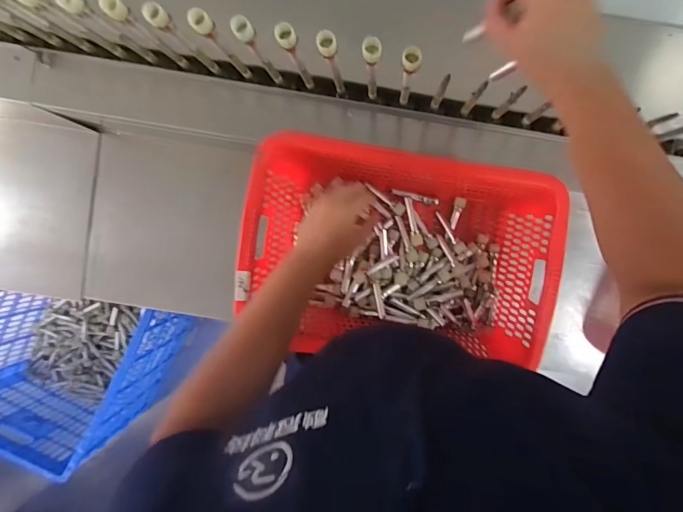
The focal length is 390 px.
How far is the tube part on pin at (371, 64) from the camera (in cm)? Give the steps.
Opposite edges: (371, 36), (371, 101)
Physical span ≈ 9.2 cm
Apparent span = 101 − 36 = 65 px
Distance = focal length × physical span ÷ apparent span = 390 × 9.2 ÷ 65 = 55.2 cm
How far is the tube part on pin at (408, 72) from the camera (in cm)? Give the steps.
Opposite edges: (413, 46), (405, 105)
Physical span ≈ 8.4 cm
Apparent span = √((413 − 405)² + (105 − 46)²) = 60 px
Distance = focal length × physical span ÷ apparent span = 390 × 8.4 ÷ 60 = 54.6 cm
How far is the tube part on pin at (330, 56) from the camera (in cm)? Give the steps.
Opposite edges: (323, 29), (340, 97)
Physical span ≈ 9.8 cm
Apparent span = √((340 − 323)² + (97 − 29)²) = 70 px
Distance = focal length × physical span ÷ apparent span = 390 × 9.8 ÷ 70 = 54.6 cm
